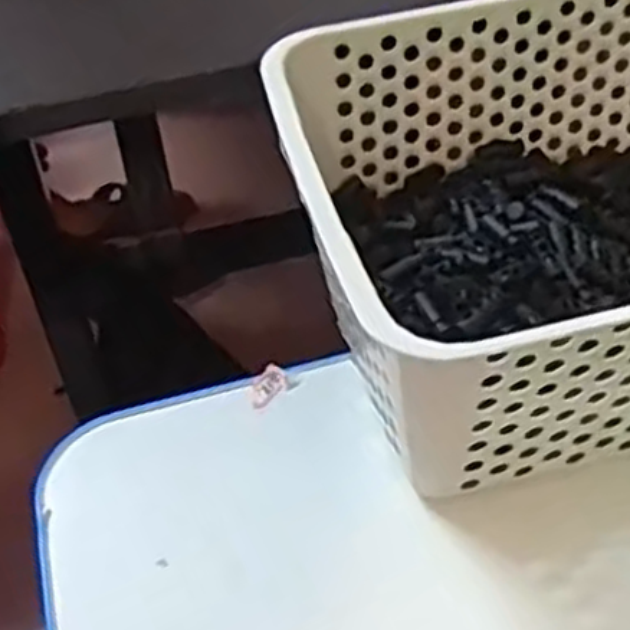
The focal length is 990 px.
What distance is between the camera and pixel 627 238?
466 millimetres

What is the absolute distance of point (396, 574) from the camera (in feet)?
1.29

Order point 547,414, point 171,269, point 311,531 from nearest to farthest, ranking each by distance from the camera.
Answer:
1. point 547,414
2. point 311,531
3. point 171,269

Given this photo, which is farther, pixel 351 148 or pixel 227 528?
pixel 351 148

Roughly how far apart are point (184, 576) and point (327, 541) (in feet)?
0.19

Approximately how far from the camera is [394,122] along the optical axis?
1.607 feet

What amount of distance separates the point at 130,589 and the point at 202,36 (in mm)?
341

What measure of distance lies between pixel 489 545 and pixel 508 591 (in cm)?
2.0

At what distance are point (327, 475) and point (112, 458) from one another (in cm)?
9.4

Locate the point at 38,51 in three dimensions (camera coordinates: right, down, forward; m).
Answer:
(-0.157, -0.149, 0.554)

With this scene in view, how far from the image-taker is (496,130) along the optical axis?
50.7cm

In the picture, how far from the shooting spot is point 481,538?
1.304 feet

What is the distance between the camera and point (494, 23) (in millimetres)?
470

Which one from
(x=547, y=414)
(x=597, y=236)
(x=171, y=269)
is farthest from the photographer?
(x=171, y=269)

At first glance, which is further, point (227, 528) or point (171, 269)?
point (171, 269)

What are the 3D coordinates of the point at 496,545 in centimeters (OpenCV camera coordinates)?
(7.2, 9.1, 39.5)

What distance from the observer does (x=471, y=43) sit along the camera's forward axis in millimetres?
473

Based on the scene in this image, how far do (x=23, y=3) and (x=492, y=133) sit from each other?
10.18 inches

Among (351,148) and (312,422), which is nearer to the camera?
(312,422)

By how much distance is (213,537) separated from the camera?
16.11 inches

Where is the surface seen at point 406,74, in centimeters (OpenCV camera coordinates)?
(4.4, -11.6, 47.5)

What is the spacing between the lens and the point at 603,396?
37.0 cm

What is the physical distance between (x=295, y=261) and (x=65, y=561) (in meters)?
0.35
